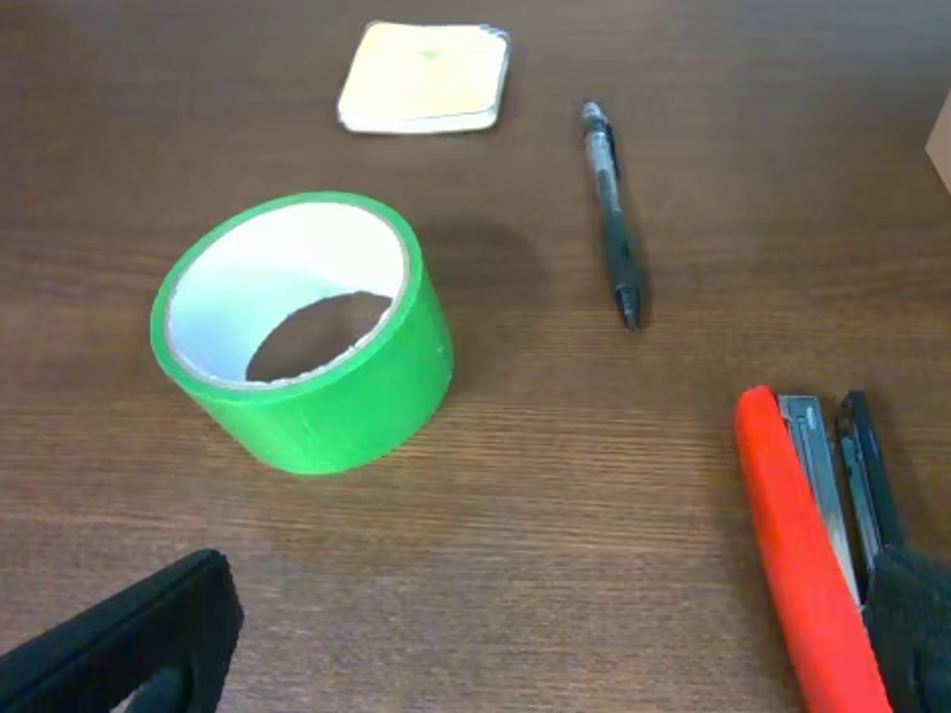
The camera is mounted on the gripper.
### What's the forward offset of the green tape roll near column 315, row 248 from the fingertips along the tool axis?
Estimated 6.6 in.

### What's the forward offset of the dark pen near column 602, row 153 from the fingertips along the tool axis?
Estimated 9.6 in.

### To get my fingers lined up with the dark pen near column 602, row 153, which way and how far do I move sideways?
I'd say 0.8 in to the right.

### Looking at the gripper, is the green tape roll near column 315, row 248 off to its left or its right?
Left, judging by the image.

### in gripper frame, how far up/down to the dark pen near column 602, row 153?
The gripper should go 0.9 in up.

